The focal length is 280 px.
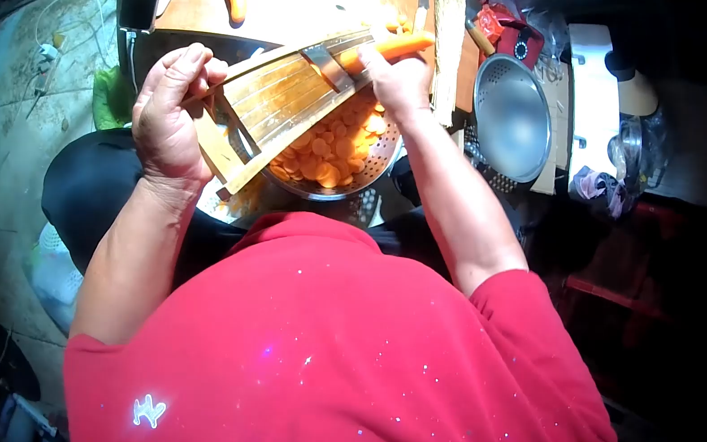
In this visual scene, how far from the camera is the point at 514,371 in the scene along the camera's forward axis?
0.144m

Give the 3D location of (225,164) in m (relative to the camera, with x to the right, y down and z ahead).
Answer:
(-0.107, -0.047, 0.209)

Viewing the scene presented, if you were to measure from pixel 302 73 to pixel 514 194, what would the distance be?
84.1cm

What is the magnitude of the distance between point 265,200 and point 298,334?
0.577 m

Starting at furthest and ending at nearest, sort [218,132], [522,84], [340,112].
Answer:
[522,84] > [340,112] > [218,132]

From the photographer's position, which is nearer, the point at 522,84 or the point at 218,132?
the point at 218,132

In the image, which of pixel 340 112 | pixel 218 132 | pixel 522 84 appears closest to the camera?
pixel 218 132

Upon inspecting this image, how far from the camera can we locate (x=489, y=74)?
678 millimetres

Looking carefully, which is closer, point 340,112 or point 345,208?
point 340,112

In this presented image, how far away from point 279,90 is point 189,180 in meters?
0.135

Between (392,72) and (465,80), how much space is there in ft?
1.270

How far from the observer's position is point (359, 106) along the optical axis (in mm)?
532

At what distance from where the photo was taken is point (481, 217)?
28.1cm

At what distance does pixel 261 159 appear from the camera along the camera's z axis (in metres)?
0.227

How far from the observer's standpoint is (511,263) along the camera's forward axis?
256 mm

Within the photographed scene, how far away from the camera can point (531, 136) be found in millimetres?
717

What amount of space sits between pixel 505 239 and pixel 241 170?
0.901 ft

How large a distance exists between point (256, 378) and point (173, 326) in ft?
0.271

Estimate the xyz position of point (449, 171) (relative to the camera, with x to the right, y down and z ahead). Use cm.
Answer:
(10.9, -5.6, 29.7)

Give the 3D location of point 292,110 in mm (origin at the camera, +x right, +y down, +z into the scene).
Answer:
(-63, -115, 265)

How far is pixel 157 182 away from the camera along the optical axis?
0.168 metres

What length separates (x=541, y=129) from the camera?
0.695 metres
